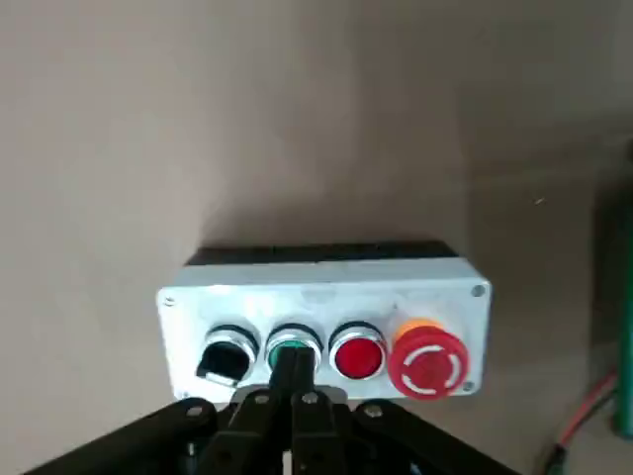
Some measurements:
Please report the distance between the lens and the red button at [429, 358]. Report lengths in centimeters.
18.1
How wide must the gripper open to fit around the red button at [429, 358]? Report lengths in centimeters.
3.8
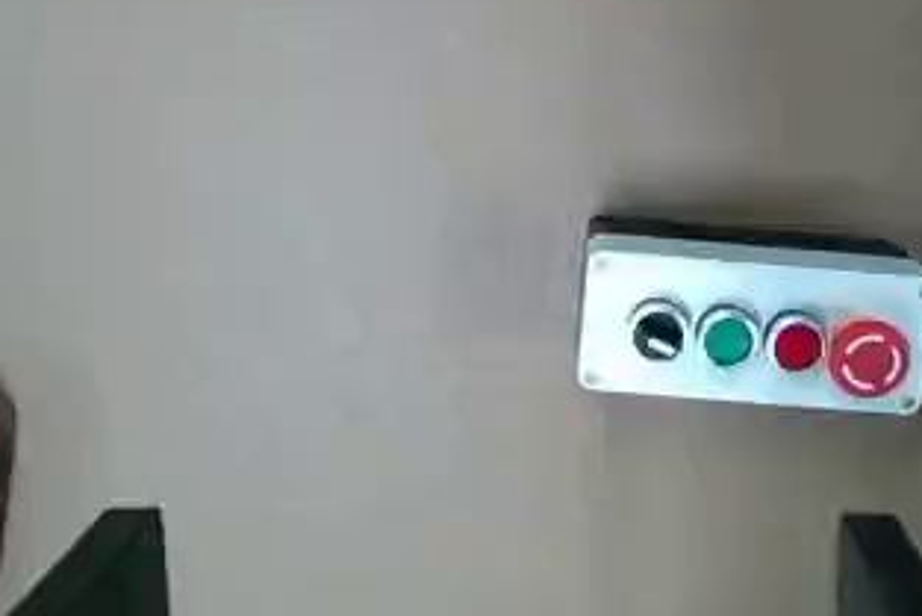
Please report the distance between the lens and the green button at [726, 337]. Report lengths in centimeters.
54.3
